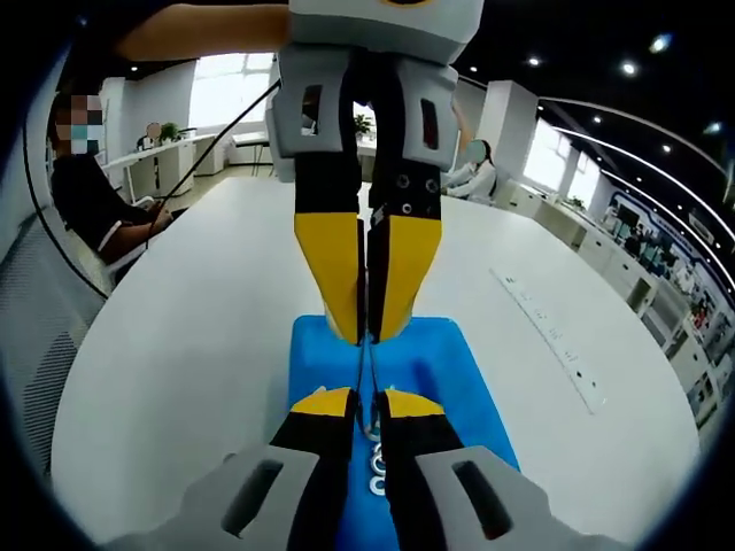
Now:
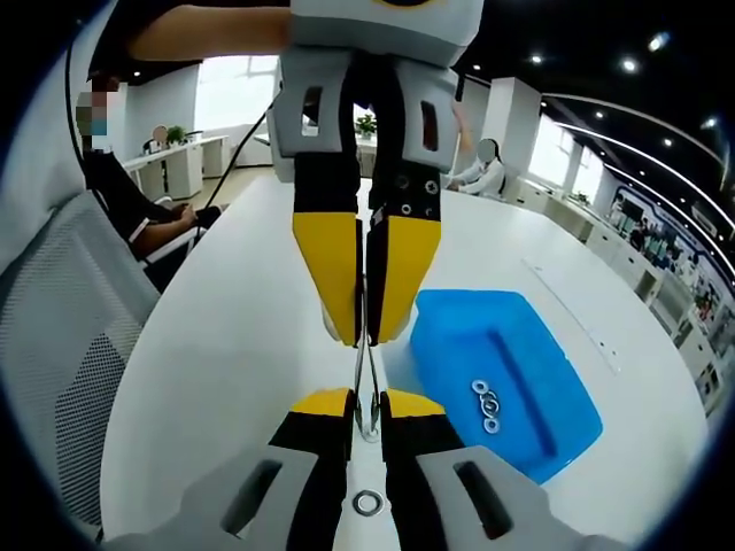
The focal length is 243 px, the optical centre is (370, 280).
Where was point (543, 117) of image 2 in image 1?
[540, 121]
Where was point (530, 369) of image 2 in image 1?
[455, 419]
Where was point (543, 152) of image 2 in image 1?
[539, 155]
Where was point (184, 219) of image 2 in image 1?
[159, 221]
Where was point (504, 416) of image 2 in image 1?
hidden
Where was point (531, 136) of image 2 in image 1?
[526, 139]
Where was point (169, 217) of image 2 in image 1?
[145, 218]
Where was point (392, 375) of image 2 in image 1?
[273, 408]
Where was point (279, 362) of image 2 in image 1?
[175, 377]
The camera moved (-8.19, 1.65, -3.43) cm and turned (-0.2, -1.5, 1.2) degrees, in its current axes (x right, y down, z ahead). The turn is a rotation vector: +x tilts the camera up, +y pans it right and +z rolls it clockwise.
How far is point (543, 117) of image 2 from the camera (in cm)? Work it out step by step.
In image 1: (540, 121)
Lens distortion: too large to triangulate
Depth by eye ≈ 314.1 cm
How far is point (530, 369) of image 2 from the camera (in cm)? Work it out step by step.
In image 1: (455, 419)
Lens distortion: too large to triangulate
Depth by eye ≈ 18.1 cm
